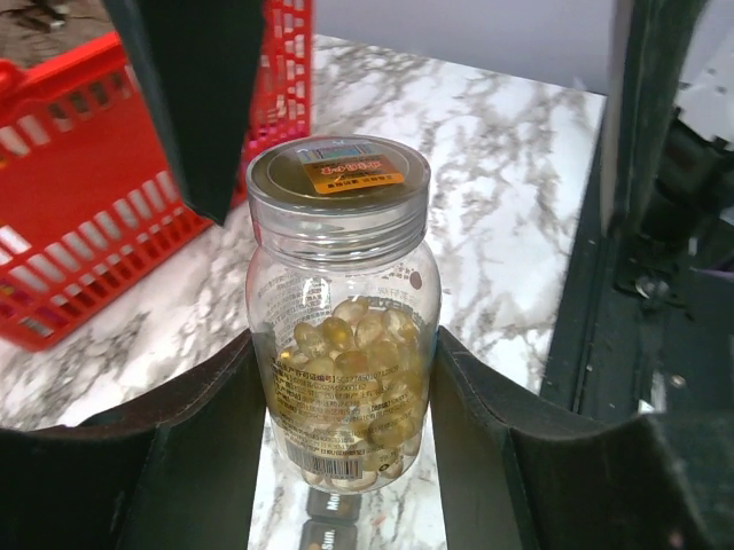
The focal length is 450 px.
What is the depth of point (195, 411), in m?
0.083
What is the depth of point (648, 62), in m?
0.066
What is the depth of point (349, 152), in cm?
10.0
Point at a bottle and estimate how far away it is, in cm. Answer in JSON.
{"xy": [345, 281], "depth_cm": 9.5}
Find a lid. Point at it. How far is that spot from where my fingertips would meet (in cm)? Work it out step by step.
Where the fingertips would meet: pixel (350, 337), depth ≈ 14.9 cm
Lid: pixel (337, 201), depth ≈ 8.5 cm
Forward = object depth − fingertip depth = 8.5 − 14.9 = -6.4 cm
Right of the fingertips ≈ 0.0 cm
Down from the fingertips ≈ -3.4 cm
Total distance = √(forward² + right² + down²) = √((-6.4)² + 0.0² + (-3.4)²) = 7.2 cm
